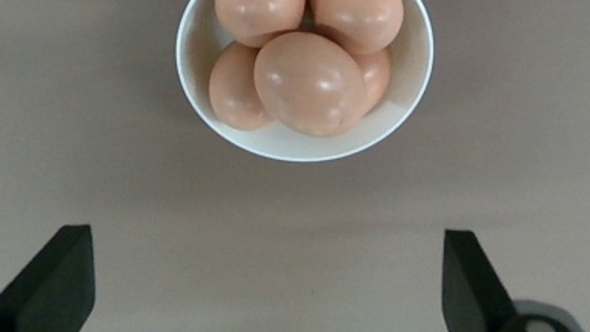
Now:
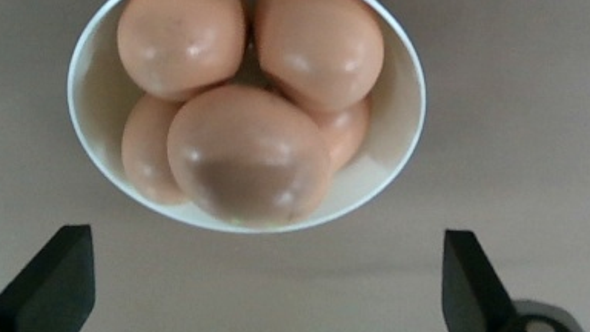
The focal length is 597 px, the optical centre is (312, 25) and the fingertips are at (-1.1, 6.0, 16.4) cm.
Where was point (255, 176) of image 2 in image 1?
[316, 92]
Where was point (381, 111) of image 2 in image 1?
[400, 63]
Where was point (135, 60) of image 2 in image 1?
[230, 15]
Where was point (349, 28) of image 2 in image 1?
out of view
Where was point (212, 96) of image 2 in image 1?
[284, 37]
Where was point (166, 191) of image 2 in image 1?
[246, 117]
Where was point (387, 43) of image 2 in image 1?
[406, 8]
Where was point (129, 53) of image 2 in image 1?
[226, 10]
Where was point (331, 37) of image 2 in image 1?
out of view
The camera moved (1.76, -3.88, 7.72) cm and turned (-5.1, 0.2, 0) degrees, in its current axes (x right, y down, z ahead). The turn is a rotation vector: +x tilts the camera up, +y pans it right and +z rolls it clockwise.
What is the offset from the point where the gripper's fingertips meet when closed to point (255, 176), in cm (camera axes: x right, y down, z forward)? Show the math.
In image 1: (316, 92)
Lens distortion: small
Corrected for the turn = (316, 92) rotated by (5.1, -0.2, 0) degrees = (314, 39)
Disparity in y = 39 - 176 = -137 px
Pixels from centre = 39 - 25 = 14 px
Depth = (focal length * move down - pixels from centre * move ahead) / disparity = (597 * (-3.88) - 14 * 7.72) / (-137) = (-2316.36 - 108.08) / (-137) = -2424.44 / (-137) = 17.7 cm
Right of the camera = (x - centre x) * depth / focal length = (255 - 312) * 17.7 / 597 = -1.7 cm
Down from the camera = (y - centre y) * depth / focal length = (176 - 25) * 17.7 / 597 = 4.5 cm
Offset = (right, down, depth) - fingertips = (-1.7, 4.5, 17.7) - (-1.1, 6.0, 16.4) = (-0.6, -1.5, 1.3) cm
Would closing now pinch that exact spot? maybe
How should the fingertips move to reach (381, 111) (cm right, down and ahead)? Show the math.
In image 1: (400, 63)
Lens distortion: small
Corrected for the turn = (400, 63) rotated by (5.1, -0.2, 0) degrees = (398, 10)
Disparity in y = 10 - 111 = -101 px
Pixels from centre = 10 - 25 = -15 px
Depth = (focal length * move down - pixels from centre * move ahead) / disparity = (597 * (-3.88) - (-15) * 7.72) / (-101) = (-2316.36 - (-115.8)) / (-101) = -2200.56 / (-101) = 21.8 cm
Right of the camera = (x - centre x) * depth / focal length = (381 - 312) * 21.8 / 597 = 2.5 cm
Down from the camera = (y - centre y) * depth / focal length = (111 - 25) * 21.8 / 597 = 3.1 cm
Offset = (right, down, depth) - fingertips = (2.5, 3.1, 21.8) - (-1.1, 6.0, 16.4) = (3.6, -2.9, 5.4) cm
Would closing now pinch that exact spot? no
